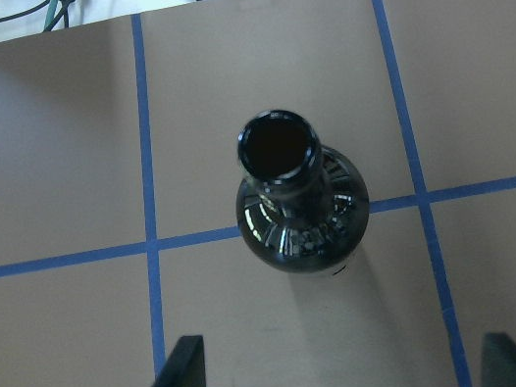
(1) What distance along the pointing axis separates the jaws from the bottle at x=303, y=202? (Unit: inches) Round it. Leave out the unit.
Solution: 1
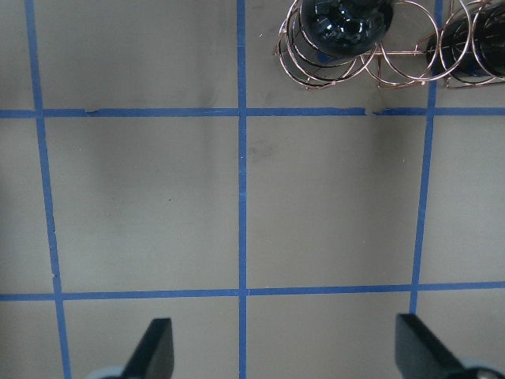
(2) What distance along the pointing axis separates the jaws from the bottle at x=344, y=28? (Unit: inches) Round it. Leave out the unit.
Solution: 5
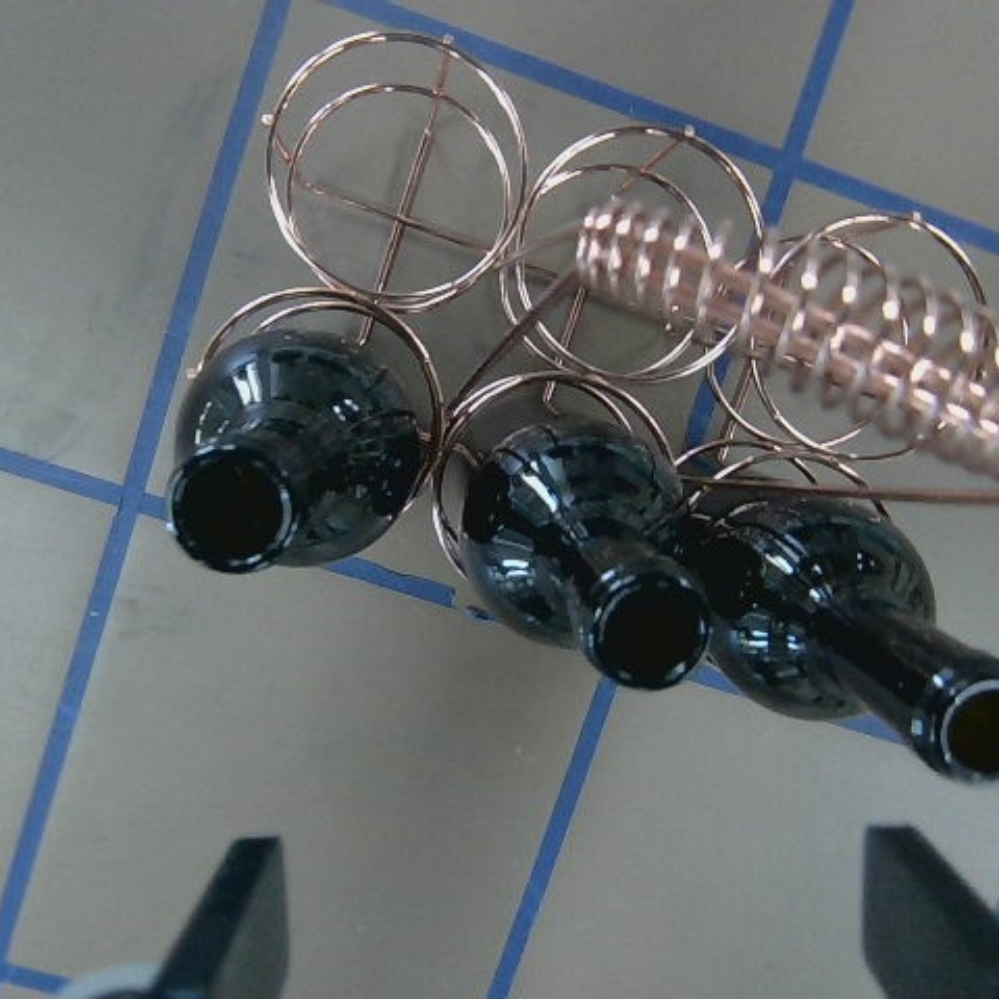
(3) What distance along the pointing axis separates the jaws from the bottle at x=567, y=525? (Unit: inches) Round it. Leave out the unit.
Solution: 4
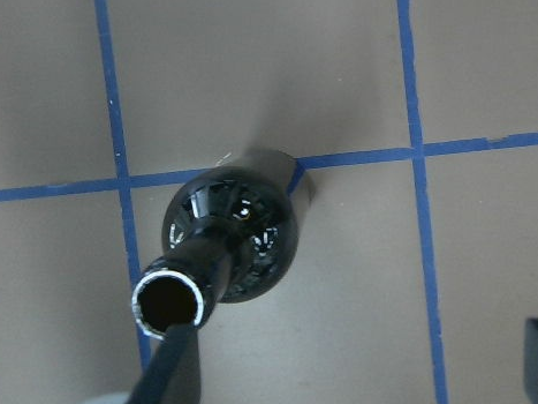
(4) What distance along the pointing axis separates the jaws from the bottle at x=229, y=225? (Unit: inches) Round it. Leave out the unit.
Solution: 4
